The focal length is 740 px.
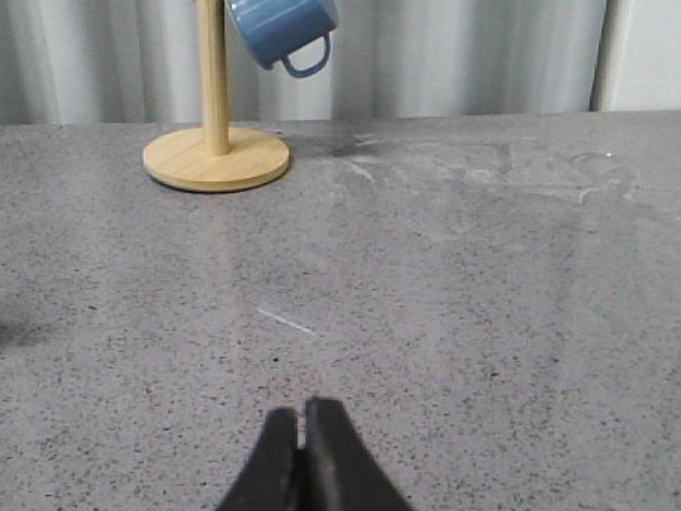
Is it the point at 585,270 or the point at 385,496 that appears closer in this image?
the point at 385,496

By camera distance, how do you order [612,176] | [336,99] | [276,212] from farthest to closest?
[336,99], [612,176], [276,212]

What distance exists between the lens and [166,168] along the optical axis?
604 mm

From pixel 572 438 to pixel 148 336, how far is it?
0.227 metres

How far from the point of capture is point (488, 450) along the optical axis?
1.103ft

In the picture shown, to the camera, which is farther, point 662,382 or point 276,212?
point 276,212

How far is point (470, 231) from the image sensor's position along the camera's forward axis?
1.750 feet

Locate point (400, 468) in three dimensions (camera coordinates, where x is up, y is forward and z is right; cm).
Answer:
(-9.3, 32.5, 2.6)

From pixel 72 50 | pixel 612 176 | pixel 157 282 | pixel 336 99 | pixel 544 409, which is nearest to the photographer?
pixel 544 409

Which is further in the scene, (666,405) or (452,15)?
(452,15)

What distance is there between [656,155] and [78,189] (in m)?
0.497

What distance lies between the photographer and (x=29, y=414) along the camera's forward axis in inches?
13.80

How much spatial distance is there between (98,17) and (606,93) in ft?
1.698

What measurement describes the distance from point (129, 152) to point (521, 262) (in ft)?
1.237

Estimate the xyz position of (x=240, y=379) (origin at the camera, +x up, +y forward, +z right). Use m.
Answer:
(-0.064, 0.378, -0.052)

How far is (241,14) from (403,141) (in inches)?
8.76

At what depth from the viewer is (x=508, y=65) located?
2.572 ft

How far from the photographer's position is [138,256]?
19.43 inches

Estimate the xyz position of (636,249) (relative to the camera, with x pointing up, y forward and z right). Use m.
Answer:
(0.004, 0.512, 0.199)

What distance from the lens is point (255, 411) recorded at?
0.356 meters

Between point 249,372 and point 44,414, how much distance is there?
0.336 ft

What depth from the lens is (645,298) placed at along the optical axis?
45.5 cm

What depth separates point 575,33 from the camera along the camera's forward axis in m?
0.754
